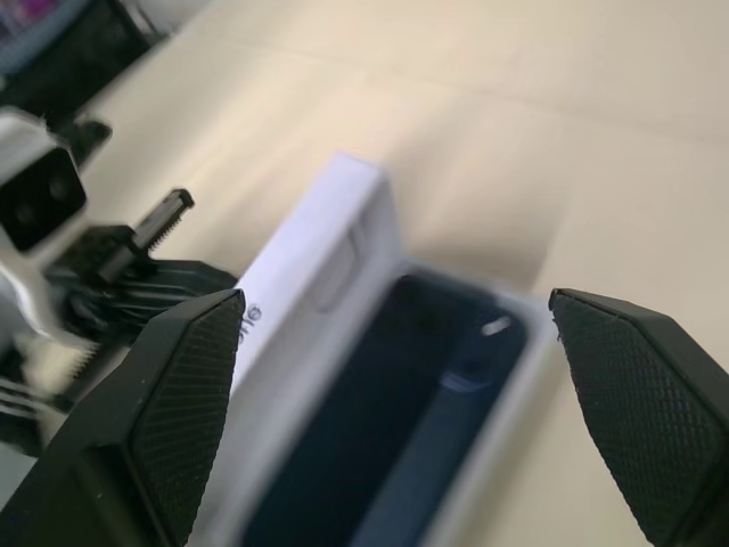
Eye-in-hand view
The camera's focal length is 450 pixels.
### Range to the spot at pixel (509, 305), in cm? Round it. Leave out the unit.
21

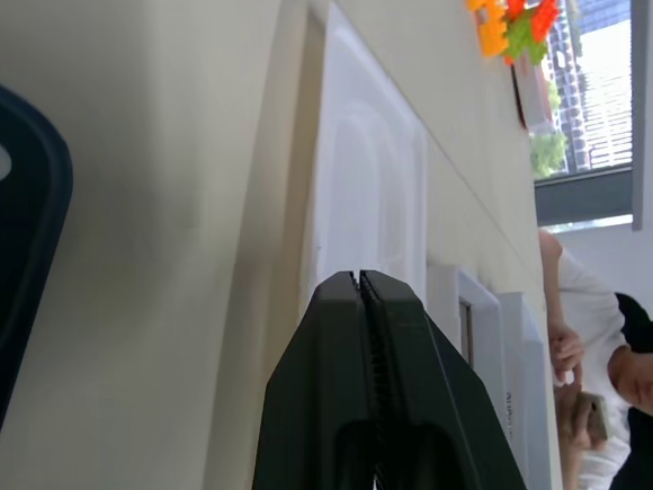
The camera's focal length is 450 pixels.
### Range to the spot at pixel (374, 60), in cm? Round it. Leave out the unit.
18

